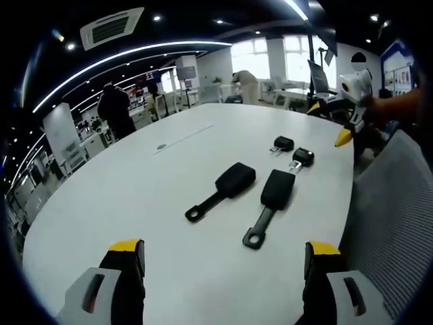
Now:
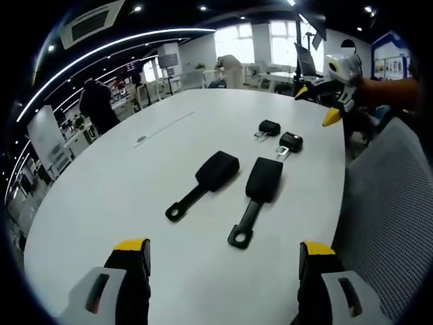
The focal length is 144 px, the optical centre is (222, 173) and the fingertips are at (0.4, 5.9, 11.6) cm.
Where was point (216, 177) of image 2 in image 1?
[234, 185]
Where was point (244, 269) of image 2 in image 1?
[256, 268]
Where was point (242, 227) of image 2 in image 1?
[256, 230]
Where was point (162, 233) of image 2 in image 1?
[180, 232]
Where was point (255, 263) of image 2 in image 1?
[266, 263]
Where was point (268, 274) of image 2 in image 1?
[278, 274]
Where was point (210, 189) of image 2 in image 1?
[228, 196]
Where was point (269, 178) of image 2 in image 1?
[283, 188]
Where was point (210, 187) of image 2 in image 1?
[228, 194]
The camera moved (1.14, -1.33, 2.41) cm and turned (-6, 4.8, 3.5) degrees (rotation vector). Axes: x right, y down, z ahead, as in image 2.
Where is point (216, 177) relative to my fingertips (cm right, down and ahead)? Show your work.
Same point in image 1: (234, 185)
Lens distortion: small
Corrected for the turn = (234, 185) rotated by (6, -4.8, -3.5) degrees = (222, 169)
Disparity in y = 169 - 177 = -8 px, too small to triangulate
Depth ~ 24.4 cm
Right of the camera = (x - centre x) * depth / focal length = (216 - 222) * 24.4 / 144 = -1.0 cm
Down from the camera = (y - centre y) * depth / focal length = (177 - 173) * 24.4 / 144 = 0.7 cm
From the fingertips = (right, down, depth) - fingertips = (-1.0, 0.7, 24.4) - (0.4, 5.9, 11.6) = (-1.4, -5.2, 12.8) cm
Between the fingers? no
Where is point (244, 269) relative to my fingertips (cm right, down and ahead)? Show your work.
Same point in image 1: (256, 268)
Lens distortion: large, but it mostly cancels out here
Corrected for the turn = (256, 268) rotated by (6, -4.8, -3.5) degrees = (247, 245)
Disparity in y = 245 - 269 = -24 px
Pixels from centre = 245 - 173 = 72 px
Depth = (focal length * move down - pixels from centre * move ahead) / disparity = (144 * (-1.33) - 72 * 2.41) / (-24) = (-191.52 - 173.52) / (-24) = -365.04 / (-24) = 15.2 cm
Right of the camera ~ 2.8 cm
Down from the camera ~ 12.2 cm
From the fingertips = (right, down, depth) - fingertips = (2.8, 12.2, 15.2) - (0.4, 5.9, 11.6) = (2.4, 6.3, 3.6) cm
Between the fingers? no
